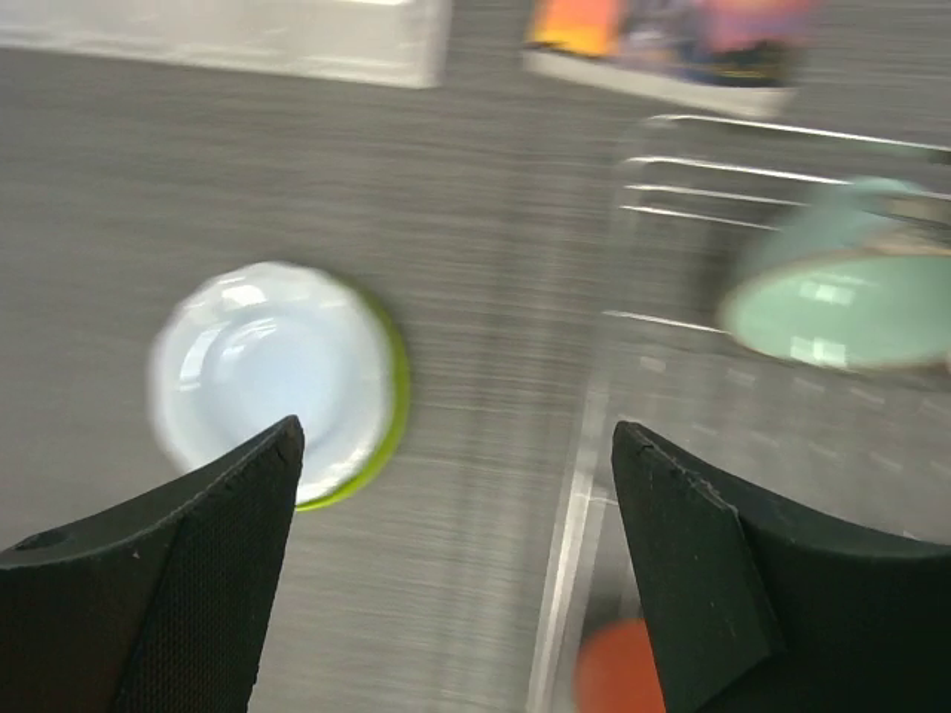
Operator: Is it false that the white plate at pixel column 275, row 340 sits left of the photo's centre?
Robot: no
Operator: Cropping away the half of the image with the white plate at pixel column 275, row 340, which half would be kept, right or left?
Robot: right
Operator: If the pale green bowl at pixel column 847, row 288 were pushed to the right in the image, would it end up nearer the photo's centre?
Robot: no
